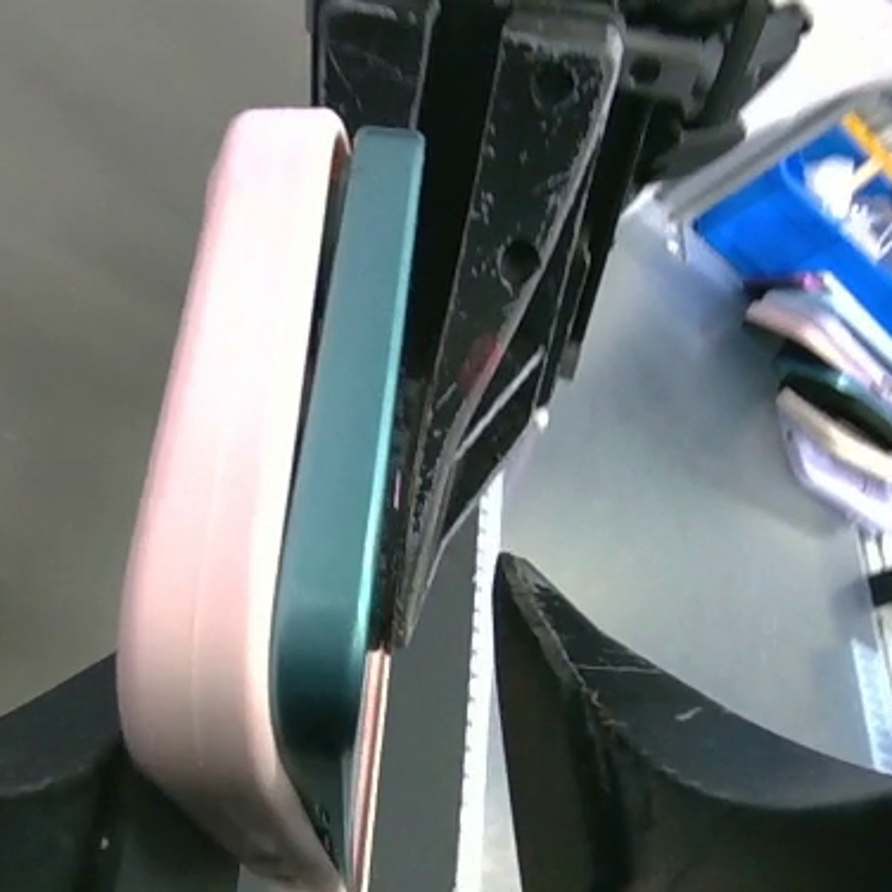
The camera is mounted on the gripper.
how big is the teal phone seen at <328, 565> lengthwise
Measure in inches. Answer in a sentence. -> I make the teal phone seen at <328, 565> about 2.7 in.
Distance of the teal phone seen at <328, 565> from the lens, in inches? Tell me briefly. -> 3.0 in from the camera.
